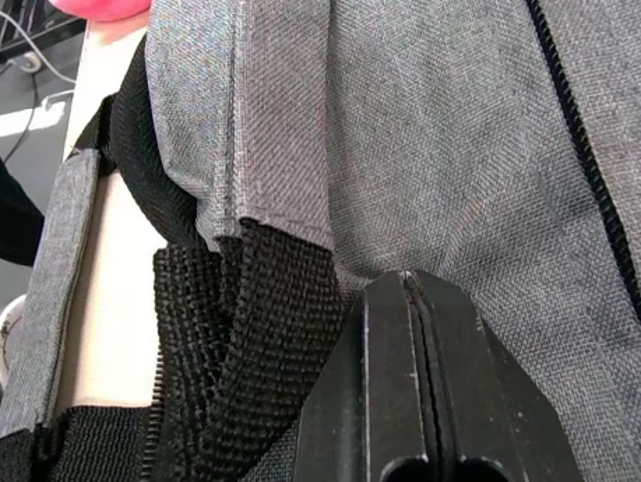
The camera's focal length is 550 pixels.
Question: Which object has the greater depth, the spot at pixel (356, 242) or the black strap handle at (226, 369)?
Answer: the spot at pixel (356, 242)

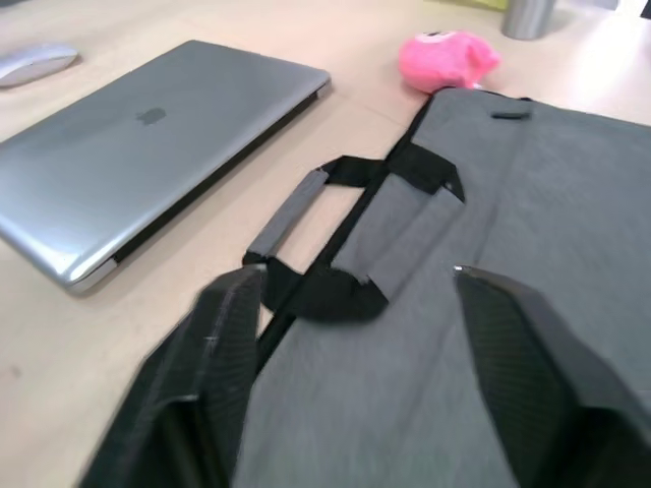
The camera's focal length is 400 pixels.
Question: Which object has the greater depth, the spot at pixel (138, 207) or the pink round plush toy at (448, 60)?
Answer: the pink round plush toy at (448, 60)

